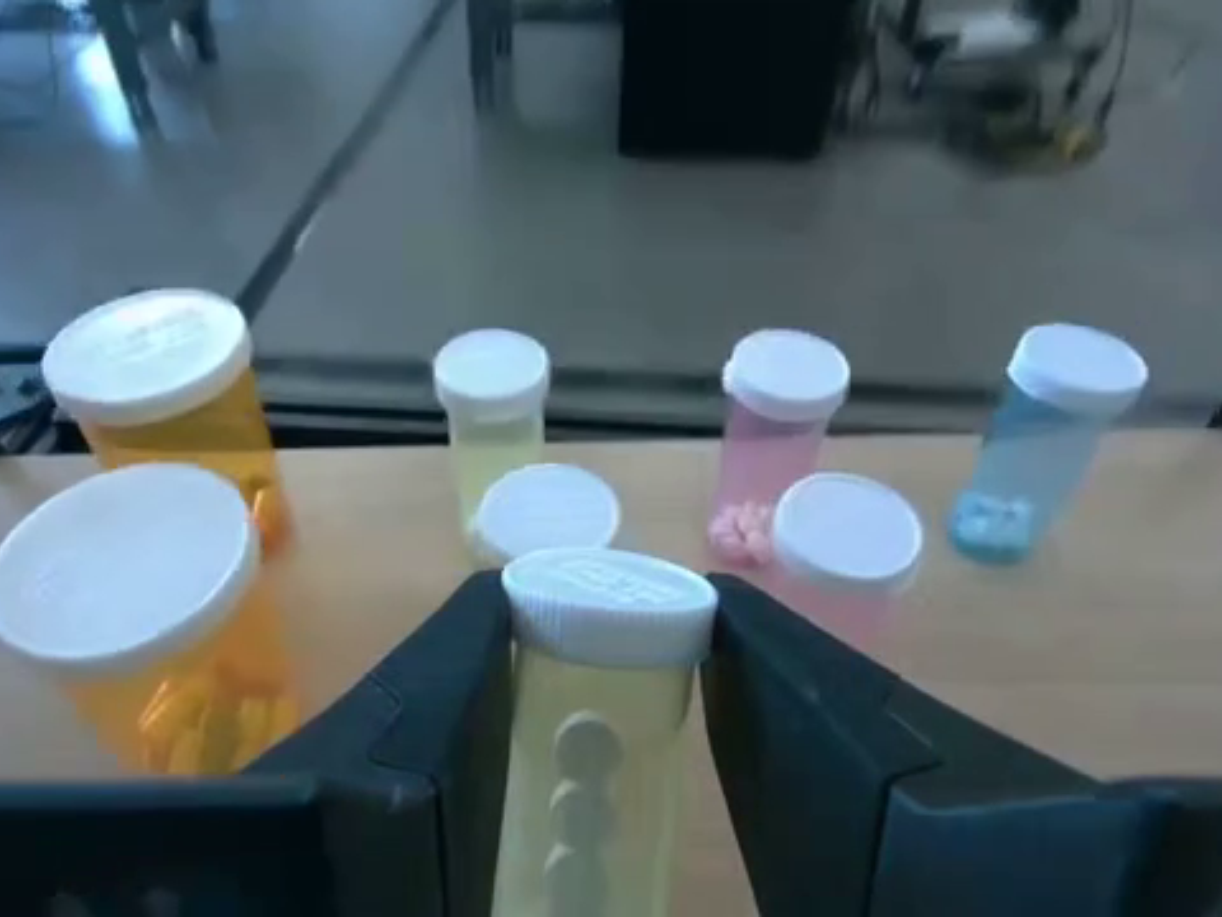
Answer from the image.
* **the blue bottle at (1075,373) maximum length:** 65 mm
* **closer one (the white cap at (126,569), the blue bottle at (1075,373)):** the white cap
* **the blue bottle at (1075,373) distance from the yellow-green medicine bottle at (612,607):** 157 mm
